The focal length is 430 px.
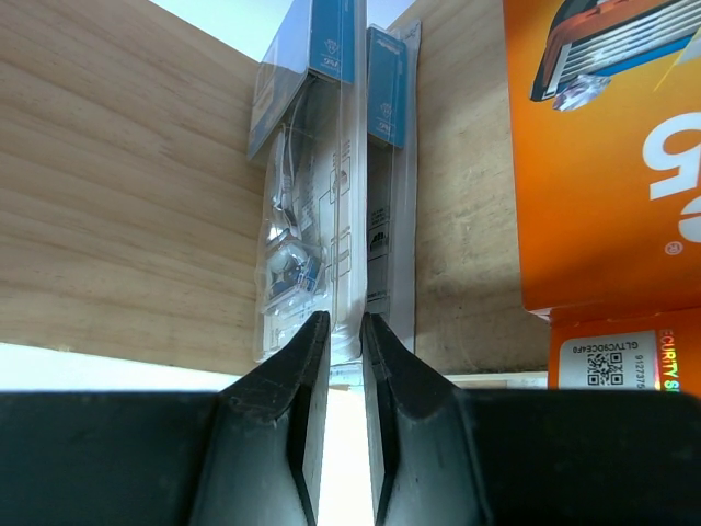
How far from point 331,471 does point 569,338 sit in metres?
0.217

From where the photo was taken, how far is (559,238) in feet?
0.329

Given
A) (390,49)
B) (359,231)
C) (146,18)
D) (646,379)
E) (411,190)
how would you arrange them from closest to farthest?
1. (646,379)
2. (359,231)
3. (411,190)
4. (390,49)
5. (146,18)

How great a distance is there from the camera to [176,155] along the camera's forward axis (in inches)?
9.28

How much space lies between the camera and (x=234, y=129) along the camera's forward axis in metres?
0.262

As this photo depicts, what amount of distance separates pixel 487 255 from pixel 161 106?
0.640ft

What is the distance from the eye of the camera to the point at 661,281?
0.269 feet

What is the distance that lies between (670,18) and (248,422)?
118 mm

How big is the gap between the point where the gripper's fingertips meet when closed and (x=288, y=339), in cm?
5.4

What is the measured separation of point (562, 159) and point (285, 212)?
12.7 cm

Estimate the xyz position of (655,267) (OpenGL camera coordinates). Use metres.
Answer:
(0.060, -0.001, -0.083)

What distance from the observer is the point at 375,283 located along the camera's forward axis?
0.185 m

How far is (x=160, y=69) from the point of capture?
242 millimetres

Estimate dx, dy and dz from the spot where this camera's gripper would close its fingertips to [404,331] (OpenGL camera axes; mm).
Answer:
(25, -8, -16)

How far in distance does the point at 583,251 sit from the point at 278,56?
200 mm

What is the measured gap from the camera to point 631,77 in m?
0.097

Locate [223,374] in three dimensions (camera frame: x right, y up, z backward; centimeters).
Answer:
(-6.5, -5.9, -22.4)

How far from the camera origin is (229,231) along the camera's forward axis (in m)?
0.244

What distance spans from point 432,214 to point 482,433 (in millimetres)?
149

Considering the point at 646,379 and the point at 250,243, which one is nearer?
the point at 646,379

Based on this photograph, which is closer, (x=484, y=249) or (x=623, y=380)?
(x=623, y=380)

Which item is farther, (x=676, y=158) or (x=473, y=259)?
(x=473, y=259)

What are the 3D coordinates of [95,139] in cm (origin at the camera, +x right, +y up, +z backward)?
(-12.6, 6.1, -21.3)

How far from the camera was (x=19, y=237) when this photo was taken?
7.28 inches

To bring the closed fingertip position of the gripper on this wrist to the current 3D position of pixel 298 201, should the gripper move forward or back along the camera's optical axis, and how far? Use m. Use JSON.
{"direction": "forward", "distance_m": 0.054}

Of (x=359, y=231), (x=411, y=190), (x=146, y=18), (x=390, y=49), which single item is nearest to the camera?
(x=359, y=231)

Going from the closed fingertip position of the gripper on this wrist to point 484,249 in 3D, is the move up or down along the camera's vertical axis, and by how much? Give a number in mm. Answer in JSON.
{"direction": "up", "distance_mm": 23}
